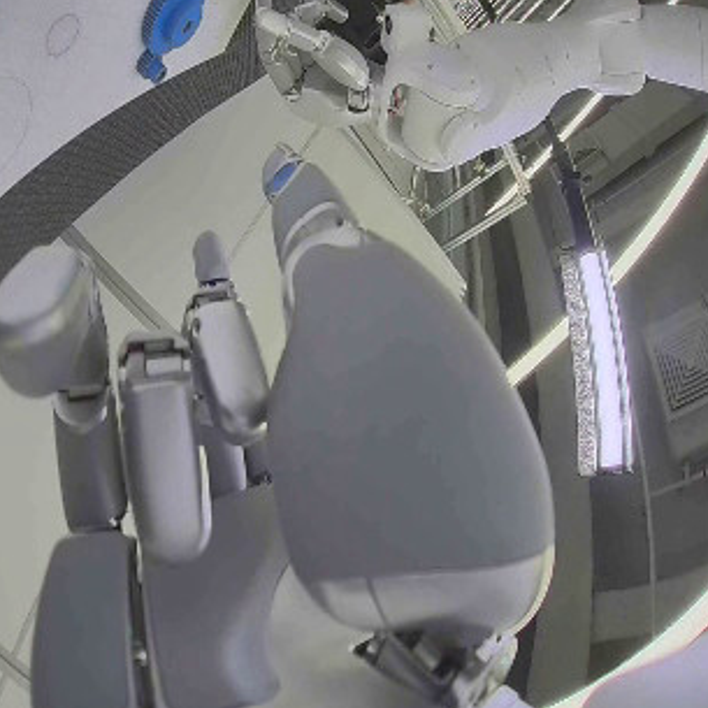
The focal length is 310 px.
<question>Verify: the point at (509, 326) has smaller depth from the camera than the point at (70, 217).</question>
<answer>no</answer>
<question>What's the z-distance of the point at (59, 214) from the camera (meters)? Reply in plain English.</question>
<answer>It's 0.218 meters away.</answer>
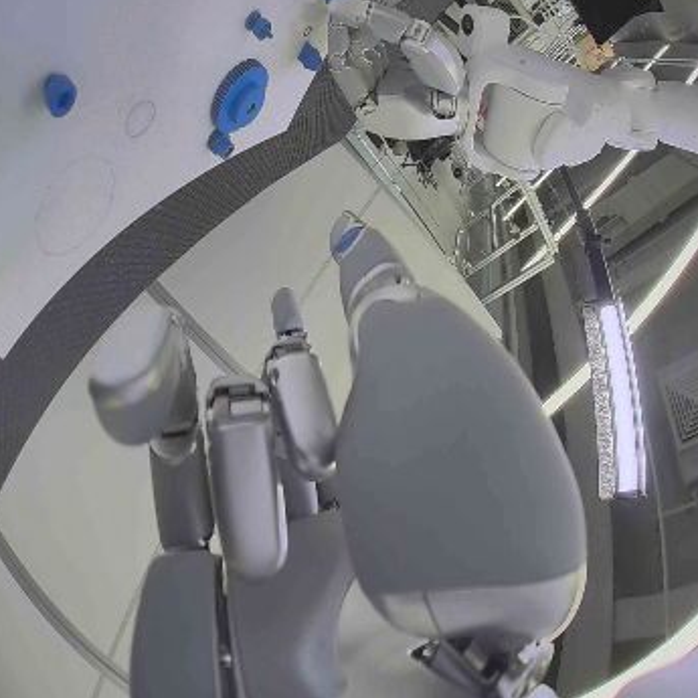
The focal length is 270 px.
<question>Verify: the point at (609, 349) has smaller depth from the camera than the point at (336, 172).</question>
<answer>yes</answer>
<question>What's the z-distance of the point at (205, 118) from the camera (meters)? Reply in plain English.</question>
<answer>It's 0.195 meters away.</answer>
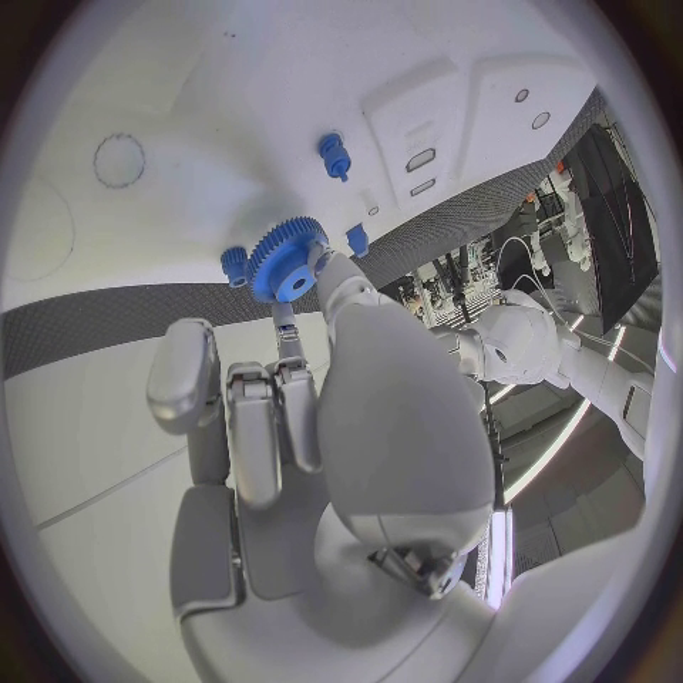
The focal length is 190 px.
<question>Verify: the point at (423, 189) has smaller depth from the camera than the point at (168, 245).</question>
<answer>no</answer>
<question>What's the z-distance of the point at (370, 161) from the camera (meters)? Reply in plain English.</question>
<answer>It's 0.109 meters away.</answer>
